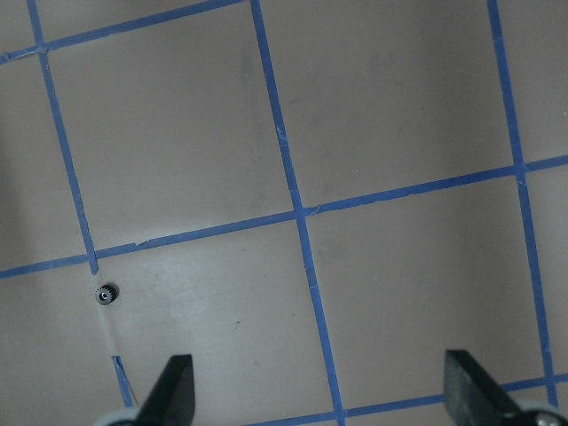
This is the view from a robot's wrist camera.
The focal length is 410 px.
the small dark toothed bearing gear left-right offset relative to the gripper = 22 centimeters left
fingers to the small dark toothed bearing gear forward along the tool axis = 31 centimeters
